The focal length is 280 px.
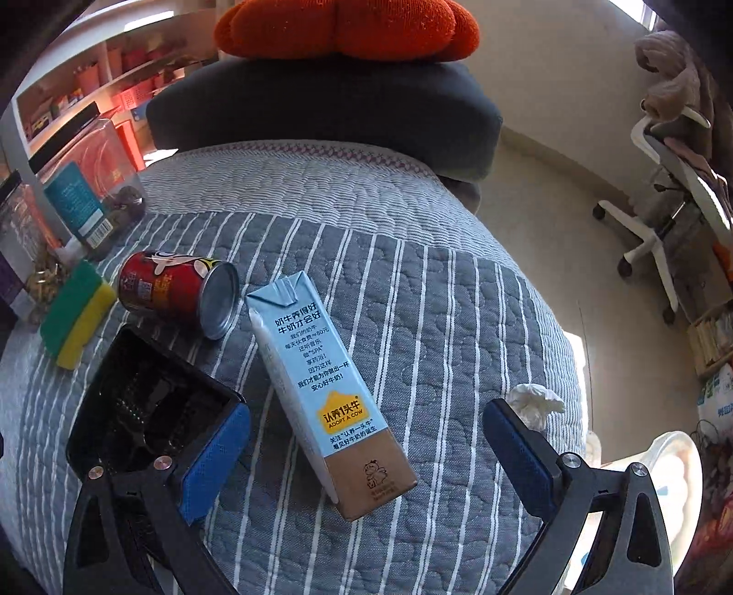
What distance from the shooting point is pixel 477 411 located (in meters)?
0.162

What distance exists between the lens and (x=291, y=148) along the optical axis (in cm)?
27.6

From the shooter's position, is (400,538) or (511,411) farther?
(400,538)

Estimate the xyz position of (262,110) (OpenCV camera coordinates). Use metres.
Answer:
(-0.131, -0.263, 0.261)

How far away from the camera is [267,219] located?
0.696 feet

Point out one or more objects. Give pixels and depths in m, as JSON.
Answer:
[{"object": "carton", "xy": [321, 380], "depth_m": 0.116}, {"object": "tray", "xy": [151, 403], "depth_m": 0.142}]

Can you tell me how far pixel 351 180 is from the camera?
0.817ft

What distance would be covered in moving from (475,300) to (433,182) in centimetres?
15.7

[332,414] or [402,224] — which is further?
[402,224]

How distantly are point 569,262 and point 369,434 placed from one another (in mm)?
818

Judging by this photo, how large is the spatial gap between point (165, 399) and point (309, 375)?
0.373 feet

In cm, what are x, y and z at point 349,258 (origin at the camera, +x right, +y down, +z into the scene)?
(-1.3, -4.6, 20.2)

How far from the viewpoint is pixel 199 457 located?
0.068m

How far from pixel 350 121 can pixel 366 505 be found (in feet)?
1.149

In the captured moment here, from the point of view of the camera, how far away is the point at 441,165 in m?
0.300

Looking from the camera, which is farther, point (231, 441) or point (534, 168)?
point (534, 168)

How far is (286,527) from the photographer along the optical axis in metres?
0.122

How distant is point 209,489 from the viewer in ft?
0.222
